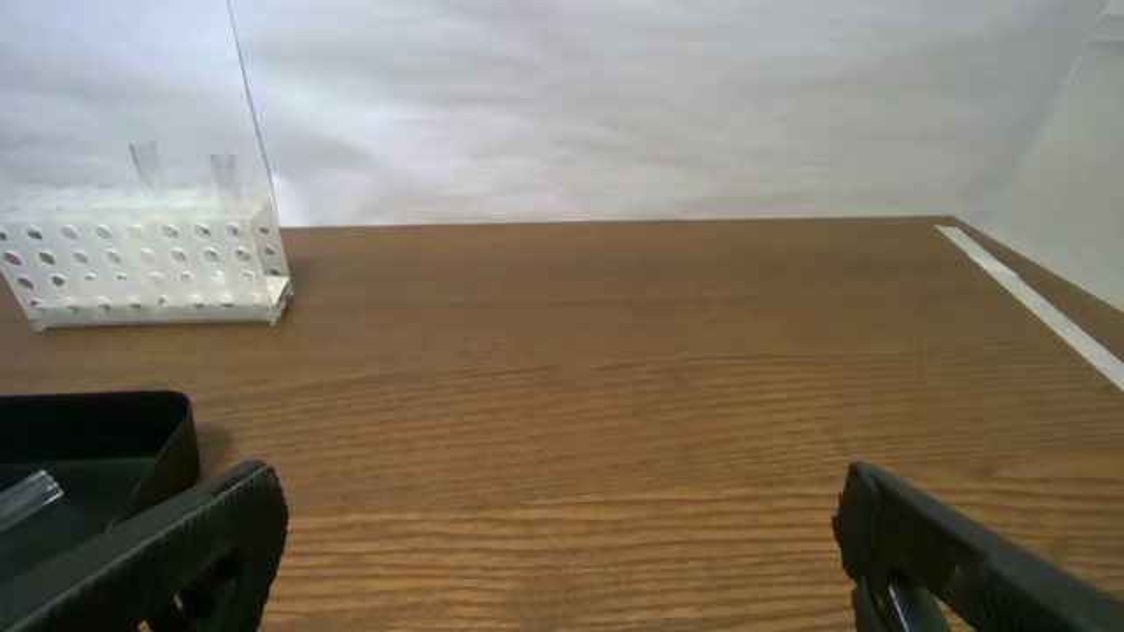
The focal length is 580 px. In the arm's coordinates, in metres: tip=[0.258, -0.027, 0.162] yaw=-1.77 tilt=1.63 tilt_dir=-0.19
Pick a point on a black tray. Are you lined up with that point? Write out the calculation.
Black tray: at (108, 439)
Going straight down, the gripper lands: below the image
Error right in the image ≈ -0.261 m
Error up in the image ≈ 0.151 m
Image right, in the arm's axes = (cos(yaw), sin(yaw)) = (cos(-1.77), sin(-1.77)) = (-0.198, -0.980)
Image up, in the arm's axes = (-sin(yaw), cos(yaw)) = (0.980, -0.198)
Move = error right * image right + error up * image up = -0.261 * (-0.198, -0.980) + 0.151 * (0.980, -0.198) = (0.200, 0.226) m
Goal = tip + move = (0.258, -0.027) + (0.200, 0.226) = (0.458, 0.199) m
Distance to move = sqrt(0.200^2 + 0.226^2) = 0.302 m
Lined up (within 0.02 m)? 0.302 >= 0.02, so no
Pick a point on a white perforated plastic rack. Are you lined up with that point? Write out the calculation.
White perforated plastic rack: at (150, 253)
Going straight down, the gripper lands: below the image
Error right in the image ≈ -0.319 m
Error up in the image ≈ 0.290 m
Image right, in the arm's axes = (cos(yaw), sin(yaw)) = (cos(-1.77), sin(-1.77)) = (-0.198, -0.980)
Image up, in the arm's axes = (-sin(yaw), cos(yaw)) = (0.980, -0.198)
Move = error right * image right + error up * image up = -0.319 * (-0.198, -0.980) + 0.290 * (0.980, -0.198) = (0.347, 0.255) m
Goal = tip + move = (0.258, -0.027) + (0.347, 0.255) = (0.605, 0.228) m
Distance to move = sqrt(0.347^2 + 0.255^2) = 0.431 m
Lined up (within 0.02 m)? 0.431 >= 0.02, so no
